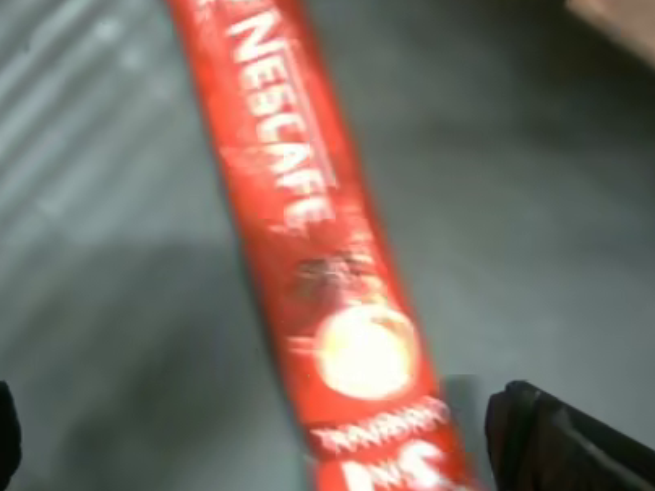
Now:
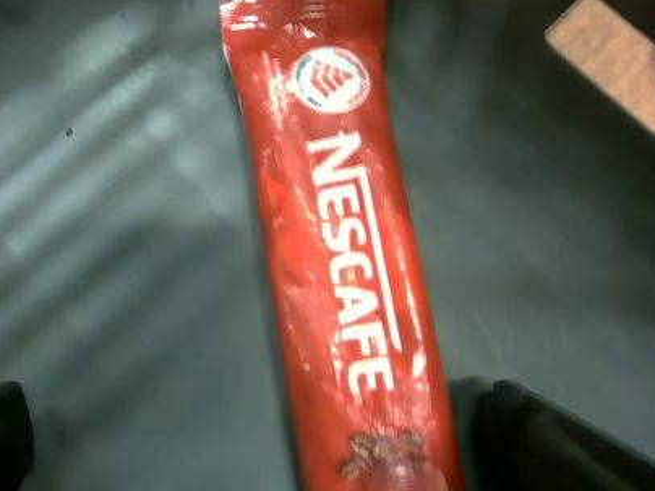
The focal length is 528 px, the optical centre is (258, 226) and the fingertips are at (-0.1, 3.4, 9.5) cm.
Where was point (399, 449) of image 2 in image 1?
[344, 267]
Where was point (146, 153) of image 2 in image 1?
[97, 55]
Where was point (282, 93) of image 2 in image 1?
out of view
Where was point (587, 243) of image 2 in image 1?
[486, 82]
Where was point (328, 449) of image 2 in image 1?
[280, 278]
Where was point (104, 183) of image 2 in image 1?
[63, 86]
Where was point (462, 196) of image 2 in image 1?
[375, 54]
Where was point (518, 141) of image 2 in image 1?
[419, 2]
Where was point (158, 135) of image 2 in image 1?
[106, 39]
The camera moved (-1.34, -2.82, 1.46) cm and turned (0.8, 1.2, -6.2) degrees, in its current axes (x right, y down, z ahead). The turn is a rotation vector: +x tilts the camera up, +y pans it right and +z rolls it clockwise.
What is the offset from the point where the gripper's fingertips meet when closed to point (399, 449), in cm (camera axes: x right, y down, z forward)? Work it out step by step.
In image 1: (344, 267)
Lens distortion: small
Corrected for the turn = (344, 267) rotated by (-0.8, -1.2, 6.2) degrees = (327, 283)
Shift in y = 283 − 449 = -166 px
Pixels from centre = 283 − 226 = 57 px
Depth = (focal length × move down − pixels from centre × move ahead) ÷ shift = (528 × (-2.82) − 57 × 1.46) ÷ (-166) = (-1488.96 − 83.22) ÷ (-166) = -1572.18 ÷ (-166) = 9.5 cm
Right of the camera = (x − centre x) × depth ÷ focal length = (399 − 258) × 9.5 ÷ 528 = 2.5 cm
Down from the camera = (y − centre y) × depth ÷ focal length = (449 − 226) × 9.5 ÷ 528 = 4.0 cm
From the fingertips = (right, down, depth) − fingertips = (2.5, 4.0, 9.5) − (-0.1, 3.4, 9.5) = (2.6, 0.6, 0.0) cm
Is that point where the fingertips would close? maybe
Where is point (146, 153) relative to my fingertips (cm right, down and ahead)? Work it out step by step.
In image 1: (97, 55)
Lens distortion: small
Corrected for the turn = (97, 55) rotated by (-0.8, -1.2, 6.2) degrees = (105, 45)
Shift in y = 45 − 153 = -108 px
Pixels from centre = 45 − 226 = -181 px
Depth = (focal length × move down − pixels from centre × move ahead) ÷ shift = (528 × (-2.82) − (-181) × 1.46) ÷ (-108) = (-1488.96 − (-264.26)) ÷ (-108) = -1224.7 ÷ (-108) = 11.3 cm
Right of the camera = (x − centre x) × depth ÷ focal length = (146 − 258) × 11.3 ÷ 528 = -2.4 cm
Down from the camera = (y − centre y) × depth ÷ focal length = (153 − 226) × 11.3 ÷ 528 = -1.6 cm
From the fingertips = (right, down, depth) − fingertips = (-2.4, -1.6, 11.3) − (-0.1, 3.4, 9.5) = (-2.3, -5.0, 1.8) cm
Is that point where the fingertips would close? no
